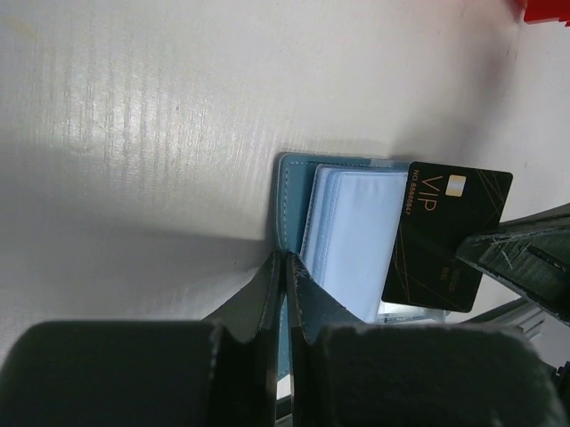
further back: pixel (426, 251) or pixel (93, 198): pixel (426, 251)
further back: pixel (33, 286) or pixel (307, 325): pixel (33, 286)
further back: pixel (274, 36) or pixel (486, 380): pixel (274, 36)
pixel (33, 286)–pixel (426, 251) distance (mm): 174
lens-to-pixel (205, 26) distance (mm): 107
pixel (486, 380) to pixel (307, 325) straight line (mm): 47
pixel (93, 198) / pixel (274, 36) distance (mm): 81
